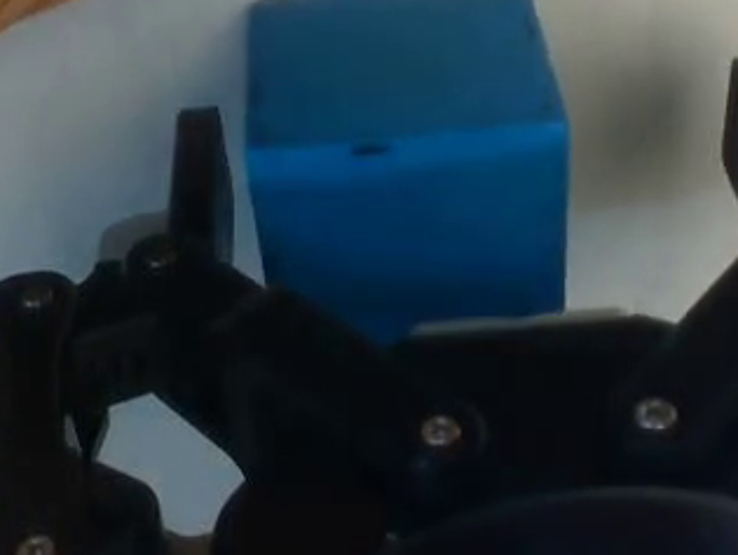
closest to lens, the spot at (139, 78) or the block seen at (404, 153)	The block seen at (404, 153)
